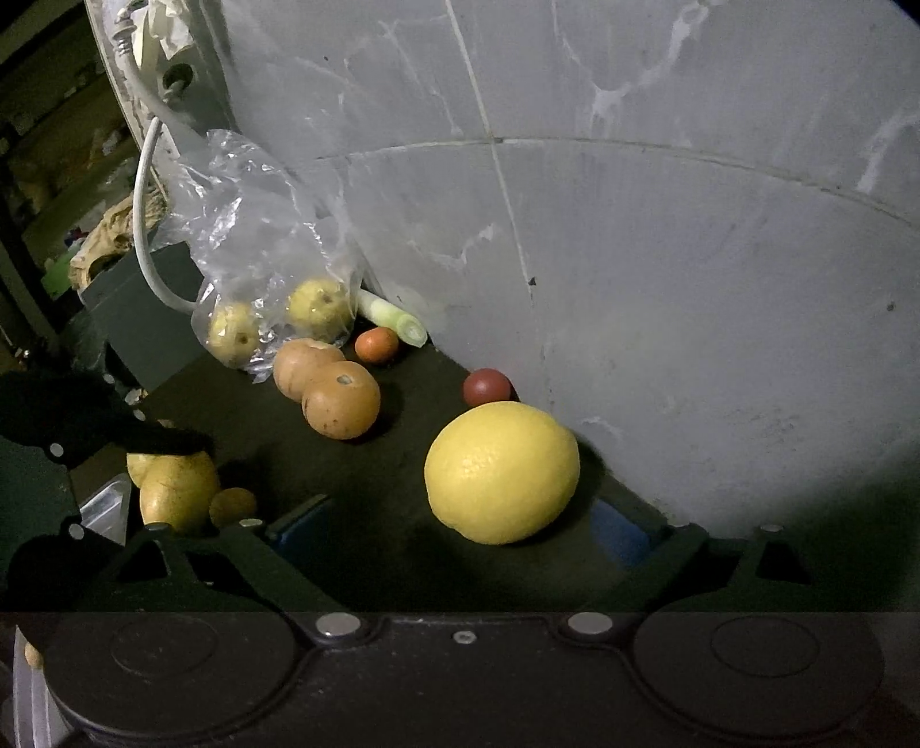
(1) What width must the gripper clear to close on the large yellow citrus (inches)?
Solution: 2.3
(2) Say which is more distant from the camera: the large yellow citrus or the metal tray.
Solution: metal tray
